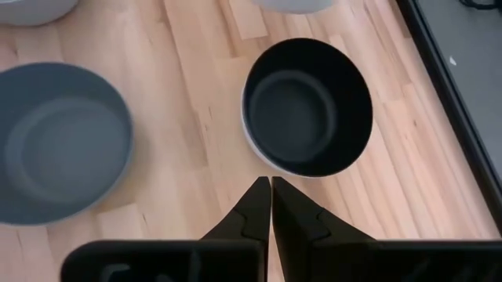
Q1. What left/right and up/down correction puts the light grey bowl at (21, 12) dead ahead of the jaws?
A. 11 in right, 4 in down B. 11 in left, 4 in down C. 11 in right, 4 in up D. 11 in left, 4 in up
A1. D. 11 in left, 4 in up

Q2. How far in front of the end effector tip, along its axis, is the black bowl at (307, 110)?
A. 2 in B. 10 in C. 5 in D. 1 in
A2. B. 10 in

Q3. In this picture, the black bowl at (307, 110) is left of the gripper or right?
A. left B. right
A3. B. right

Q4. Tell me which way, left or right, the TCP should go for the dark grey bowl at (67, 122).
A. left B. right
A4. A. left

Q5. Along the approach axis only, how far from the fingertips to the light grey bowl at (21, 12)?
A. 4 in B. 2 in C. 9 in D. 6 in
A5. C. 9 in

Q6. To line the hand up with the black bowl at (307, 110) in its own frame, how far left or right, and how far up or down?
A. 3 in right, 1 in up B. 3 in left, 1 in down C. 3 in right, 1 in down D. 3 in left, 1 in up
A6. C. 3 in right, 1 in down

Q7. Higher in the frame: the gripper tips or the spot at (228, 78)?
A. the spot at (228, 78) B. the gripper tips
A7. A. the spot at (228, 78)

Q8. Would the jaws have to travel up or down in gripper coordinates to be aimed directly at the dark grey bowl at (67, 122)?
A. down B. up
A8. A. down

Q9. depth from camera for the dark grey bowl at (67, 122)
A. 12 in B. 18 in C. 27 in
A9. A. 12 in

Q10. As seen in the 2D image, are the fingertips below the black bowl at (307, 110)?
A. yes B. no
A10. A. yes

